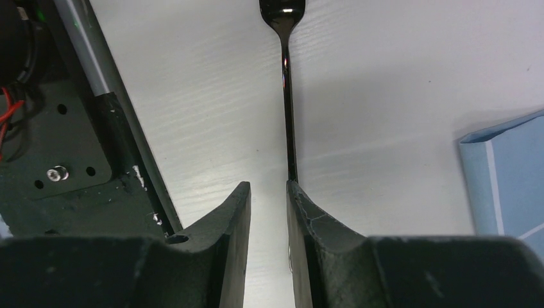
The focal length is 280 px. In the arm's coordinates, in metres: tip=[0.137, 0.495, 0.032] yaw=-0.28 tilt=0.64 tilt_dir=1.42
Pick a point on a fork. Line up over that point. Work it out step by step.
Fork: at (286, 96)
Going straight down, the gripper lands at: (271, 173)
Gap right in the picture ≈ 0.009 m
Gap up in the picture ≈ 0.046 m
Picture right, in the arm's axes = (cos(yaw), sin(yaw)) = (cos(-0.28), sin(-0.28)) = (0.961, -0.276)
Picture up, in the arm's axes = (-sin(yaw), cos(yaw)) = (0.276, 0.961)
Move = gap right × picture right + gap up × picture up = 0.009 × (0.961, -0.276) + 0.046 × (0.276, 0.961) = (0.021, 0.042) m
Target = tip + move = (0.137, 0.495) + (0.021, 0.042) = (0.158, 0.537) m
Distance to move = √(0.021² + 0.042²) = 0.047 m
Lined up to begin with (within 0.02 m)? 0.047 ≥ 0.02, so no
